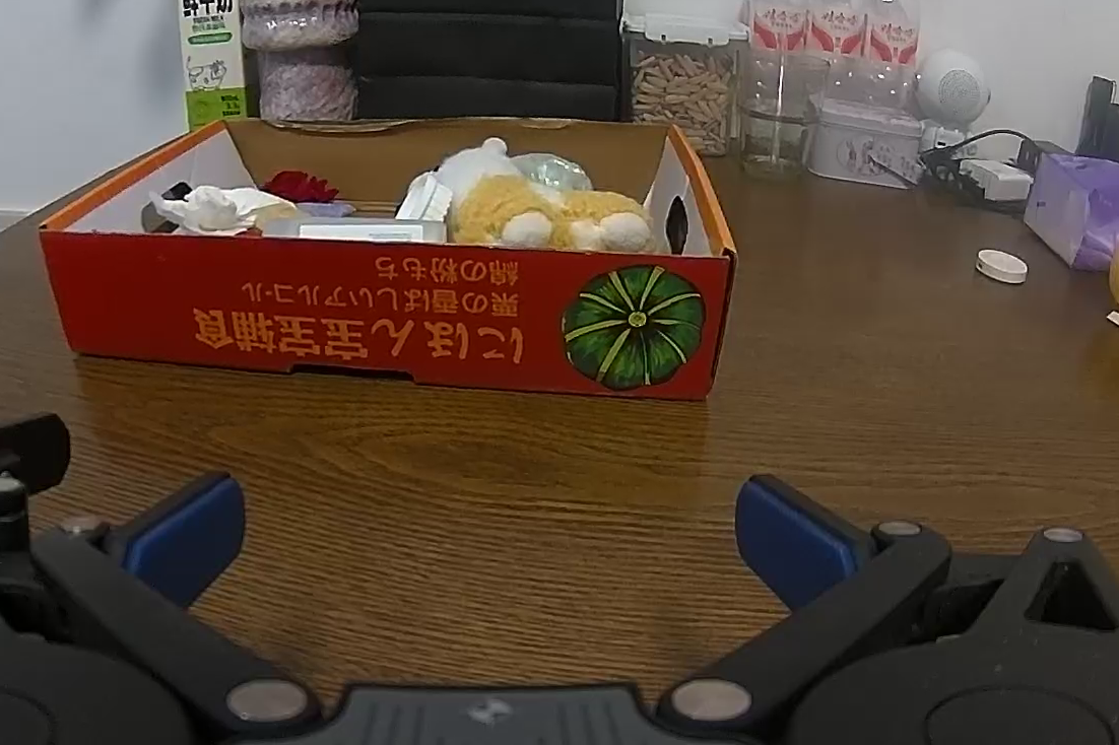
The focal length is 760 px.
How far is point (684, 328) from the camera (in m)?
0.31
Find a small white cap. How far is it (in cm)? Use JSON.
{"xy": [996, 266], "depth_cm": 45.1}
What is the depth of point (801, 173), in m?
0.65
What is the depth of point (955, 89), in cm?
64.0
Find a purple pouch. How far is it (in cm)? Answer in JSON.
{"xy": [1087, 206], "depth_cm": 45.3}
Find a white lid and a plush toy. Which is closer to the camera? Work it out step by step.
White lid: pixel (663, 27), depth ≈ 64.9 cm
Plush toy: pixel (500, 206), depth ≈ 35.7 cm
Depths: 35.7 < 64.9
Closer to the camera: plush toy
